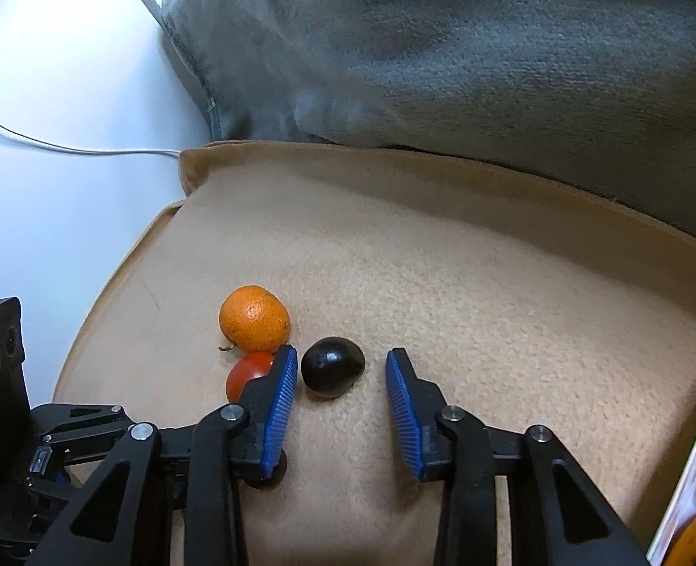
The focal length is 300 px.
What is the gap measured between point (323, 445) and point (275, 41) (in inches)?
9.20

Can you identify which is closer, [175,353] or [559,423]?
[559,423]

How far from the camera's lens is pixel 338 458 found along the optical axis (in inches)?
4.44

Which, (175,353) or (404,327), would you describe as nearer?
(404,327)

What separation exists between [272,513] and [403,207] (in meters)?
0.171

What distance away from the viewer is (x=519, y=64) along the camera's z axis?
73 mm

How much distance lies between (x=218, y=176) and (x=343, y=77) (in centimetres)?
18.5

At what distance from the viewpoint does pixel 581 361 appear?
9.2cm

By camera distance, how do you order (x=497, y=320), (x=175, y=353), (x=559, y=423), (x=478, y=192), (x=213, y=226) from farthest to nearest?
(x=213, y=226)
(x=175, y=353)
(x=478, y=192)
(x=497, y=320)
(x=559, y=423)

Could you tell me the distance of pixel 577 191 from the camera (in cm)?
10.6

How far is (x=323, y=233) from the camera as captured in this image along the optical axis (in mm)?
178

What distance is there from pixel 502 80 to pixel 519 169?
5.3 cm

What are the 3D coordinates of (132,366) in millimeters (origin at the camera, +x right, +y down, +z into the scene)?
(-170, 67, 190)

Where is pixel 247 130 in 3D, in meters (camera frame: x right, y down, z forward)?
(-0.095, -0.144, 0.251)

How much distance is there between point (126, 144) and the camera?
22.0cm

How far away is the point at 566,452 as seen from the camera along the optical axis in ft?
0.188

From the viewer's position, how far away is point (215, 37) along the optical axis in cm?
17.1

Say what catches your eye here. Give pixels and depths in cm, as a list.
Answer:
- plum (333, 367): 11.8 cm
